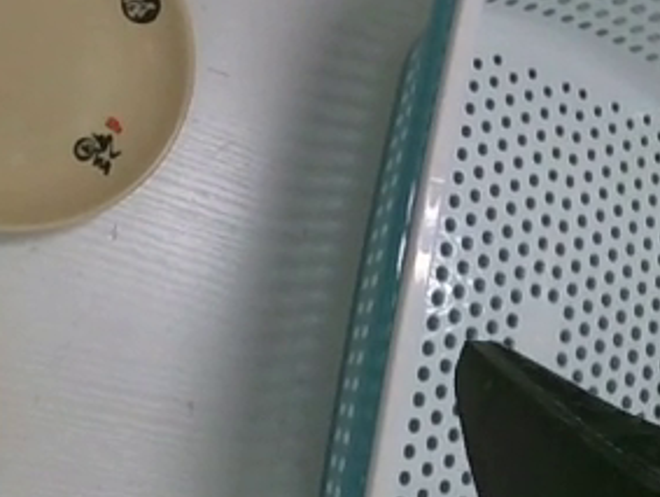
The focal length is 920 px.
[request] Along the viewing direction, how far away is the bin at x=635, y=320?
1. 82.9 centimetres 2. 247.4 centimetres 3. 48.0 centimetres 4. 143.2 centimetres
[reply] 3.
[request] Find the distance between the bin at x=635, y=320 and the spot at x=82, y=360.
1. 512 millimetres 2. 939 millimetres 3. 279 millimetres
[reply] 3.
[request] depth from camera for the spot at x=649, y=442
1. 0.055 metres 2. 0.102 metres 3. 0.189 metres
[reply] 2.
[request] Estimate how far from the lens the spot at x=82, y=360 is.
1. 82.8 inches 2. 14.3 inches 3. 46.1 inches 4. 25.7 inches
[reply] 2.
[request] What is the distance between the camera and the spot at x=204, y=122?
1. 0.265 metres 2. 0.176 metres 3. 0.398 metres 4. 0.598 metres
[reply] 3.
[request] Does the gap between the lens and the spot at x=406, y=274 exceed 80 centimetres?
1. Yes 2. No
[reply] 2.
